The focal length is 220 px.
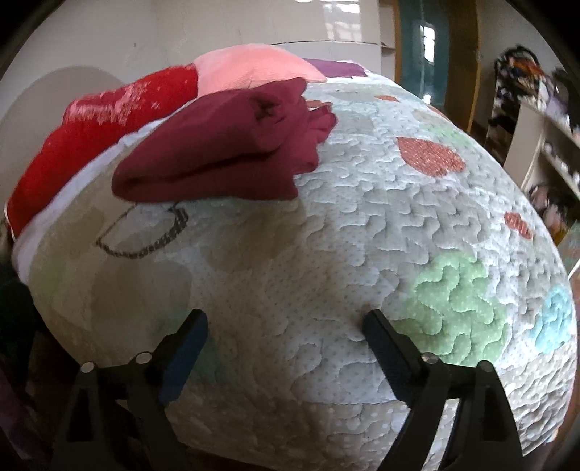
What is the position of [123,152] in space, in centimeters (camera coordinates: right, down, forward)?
(-37.7, -22.8, 38.0)

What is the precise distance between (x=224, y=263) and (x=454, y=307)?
0.15 meters

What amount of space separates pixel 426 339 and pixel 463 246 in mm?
80

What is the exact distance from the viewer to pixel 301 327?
11.7cm

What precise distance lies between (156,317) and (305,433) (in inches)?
4.70

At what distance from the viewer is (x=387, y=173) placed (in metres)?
0.19

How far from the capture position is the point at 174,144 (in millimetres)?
135

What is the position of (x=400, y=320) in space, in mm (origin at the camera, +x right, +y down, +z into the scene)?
(64, 39, 110)

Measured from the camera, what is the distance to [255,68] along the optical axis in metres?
0.51

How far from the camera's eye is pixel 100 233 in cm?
19.6

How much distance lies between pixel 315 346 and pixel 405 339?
4.8cm

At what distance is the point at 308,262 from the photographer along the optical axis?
14.2 cm

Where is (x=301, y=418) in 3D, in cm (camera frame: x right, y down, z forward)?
(0.8, 8.6, 9.2)

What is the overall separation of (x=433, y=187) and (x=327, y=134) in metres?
0.14

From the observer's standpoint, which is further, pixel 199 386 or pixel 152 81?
pixel 152 81

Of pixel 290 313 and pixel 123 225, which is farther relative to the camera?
pixel 123 225

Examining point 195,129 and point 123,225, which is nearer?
point 195,129

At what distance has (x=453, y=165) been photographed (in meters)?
0.20

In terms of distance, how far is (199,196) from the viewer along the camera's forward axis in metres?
0.19

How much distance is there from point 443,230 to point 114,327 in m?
0.27

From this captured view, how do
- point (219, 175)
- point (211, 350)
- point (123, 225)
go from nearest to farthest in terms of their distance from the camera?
1. point (211, 350)
2. point (219, 175)
3. point (123, 225)

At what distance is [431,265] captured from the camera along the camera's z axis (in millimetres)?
125

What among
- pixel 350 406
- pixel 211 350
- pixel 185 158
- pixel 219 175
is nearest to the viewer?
pixel 350 406
